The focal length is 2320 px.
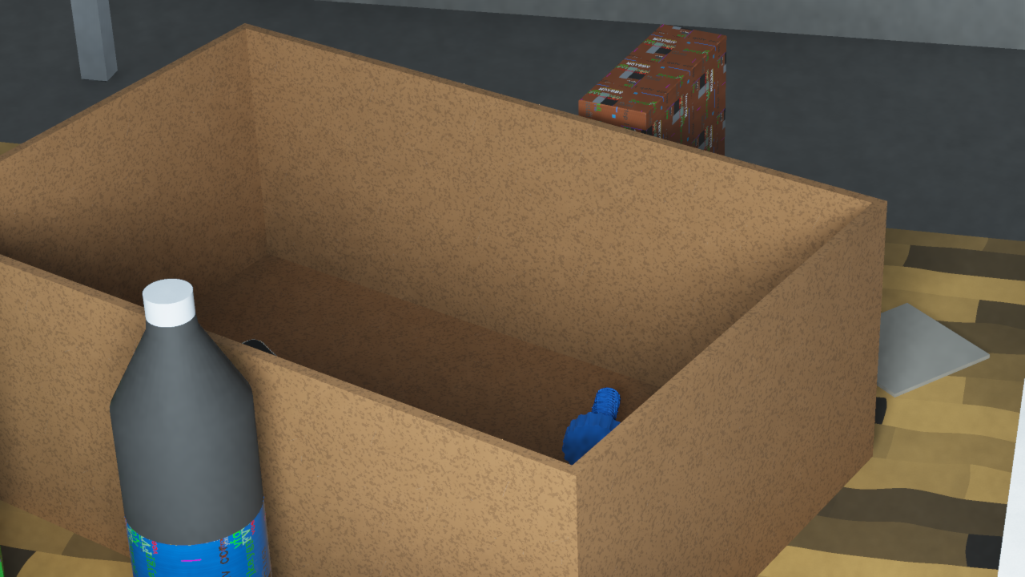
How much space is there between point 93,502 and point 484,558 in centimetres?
36.5

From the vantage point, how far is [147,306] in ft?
4.54

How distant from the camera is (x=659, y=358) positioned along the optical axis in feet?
6.02

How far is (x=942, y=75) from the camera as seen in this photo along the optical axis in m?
4.02

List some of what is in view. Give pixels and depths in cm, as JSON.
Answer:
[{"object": "tile", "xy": [919, 350], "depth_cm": 188.1}]

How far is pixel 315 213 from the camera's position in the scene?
1.99 meters

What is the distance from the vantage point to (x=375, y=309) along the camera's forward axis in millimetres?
1965

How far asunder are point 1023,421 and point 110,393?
0.65 metres

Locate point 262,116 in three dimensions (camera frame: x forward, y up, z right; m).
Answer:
(1.979, 0.147, -0.213)

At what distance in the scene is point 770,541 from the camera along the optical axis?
1641mm

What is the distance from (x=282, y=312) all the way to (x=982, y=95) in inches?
88.32

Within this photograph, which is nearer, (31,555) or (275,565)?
(275,565)

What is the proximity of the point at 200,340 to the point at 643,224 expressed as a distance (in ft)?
1.59

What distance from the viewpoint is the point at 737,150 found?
3.80m

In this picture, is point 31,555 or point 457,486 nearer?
point 457,486

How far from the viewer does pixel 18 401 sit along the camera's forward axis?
167.5 centimetres

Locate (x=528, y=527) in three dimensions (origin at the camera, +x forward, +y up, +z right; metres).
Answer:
(1.415, -0.146, 0.010)

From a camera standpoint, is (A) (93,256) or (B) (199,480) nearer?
(B) (199,480)
